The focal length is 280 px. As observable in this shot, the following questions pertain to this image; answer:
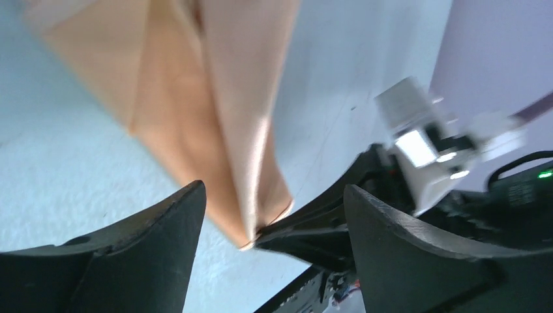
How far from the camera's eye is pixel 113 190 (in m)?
0.179

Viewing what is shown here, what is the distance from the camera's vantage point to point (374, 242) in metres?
0.105

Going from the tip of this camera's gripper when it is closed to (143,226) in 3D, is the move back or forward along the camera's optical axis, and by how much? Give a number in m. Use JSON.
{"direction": "back", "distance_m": 0.061}

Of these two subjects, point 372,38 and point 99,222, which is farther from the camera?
point 372,38

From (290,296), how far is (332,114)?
27.7 cm

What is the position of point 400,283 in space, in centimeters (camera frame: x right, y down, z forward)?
(3.7, 3.8, 8.4)

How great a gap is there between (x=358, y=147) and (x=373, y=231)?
1.172ft

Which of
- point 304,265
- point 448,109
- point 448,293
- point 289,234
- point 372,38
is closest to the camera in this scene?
point 448,293

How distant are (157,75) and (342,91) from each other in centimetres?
24.2

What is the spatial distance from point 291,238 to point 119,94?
6.34 inches

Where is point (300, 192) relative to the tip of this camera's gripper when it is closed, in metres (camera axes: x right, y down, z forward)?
(0.031, 0.026, 0.206)

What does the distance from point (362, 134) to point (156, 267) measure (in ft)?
1.308

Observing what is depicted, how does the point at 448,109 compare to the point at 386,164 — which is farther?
the point at 448,109

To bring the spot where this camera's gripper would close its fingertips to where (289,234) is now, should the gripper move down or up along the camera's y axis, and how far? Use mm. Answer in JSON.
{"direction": "down", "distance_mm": 44}

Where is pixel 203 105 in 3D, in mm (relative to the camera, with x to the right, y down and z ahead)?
(-55, -39, 207)

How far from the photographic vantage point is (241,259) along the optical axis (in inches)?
11.98

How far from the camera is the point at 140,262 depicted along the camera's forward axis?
0.080 meters

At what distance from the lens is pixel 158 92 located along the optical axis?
180 millimetres

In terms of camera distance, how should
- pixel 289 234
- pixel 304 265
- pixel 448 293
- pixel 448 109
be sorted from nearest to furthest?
1. pixel 448 293
2. pixel 289 234
3. pixel 304 265
4. pixel 448 109

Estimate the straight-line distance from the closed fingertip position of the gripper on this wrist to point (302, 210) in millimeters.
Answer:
86

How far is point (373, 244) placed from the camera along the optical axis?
0.106m

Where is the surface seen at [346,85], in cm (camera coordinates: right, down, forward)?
(8.8, -9.3, 36.0)

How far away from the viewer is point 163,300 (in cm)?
9.6

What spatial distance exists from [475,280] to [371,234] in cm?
5.7

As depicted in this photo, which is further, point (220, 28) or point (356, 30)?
point (356, 30)

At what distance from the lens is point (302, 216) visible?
225mm

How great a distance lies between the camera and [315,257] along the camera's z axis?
0.240m
